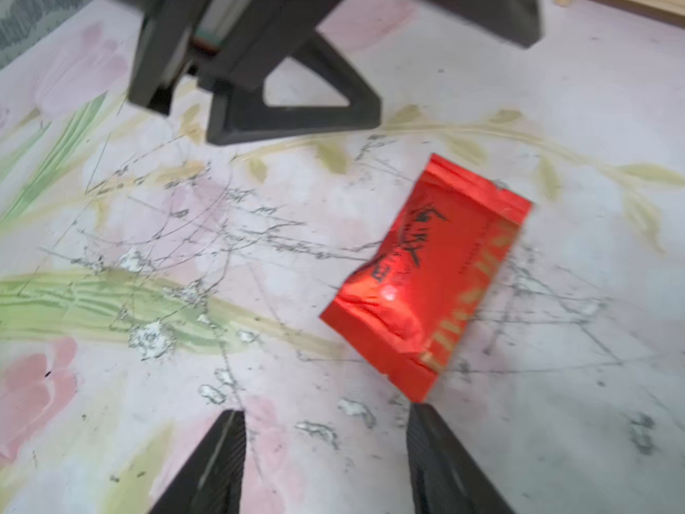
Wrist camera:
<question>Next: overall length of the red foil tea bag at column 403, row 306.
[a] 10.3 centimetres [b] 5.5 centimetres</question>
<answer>[a]</answer>
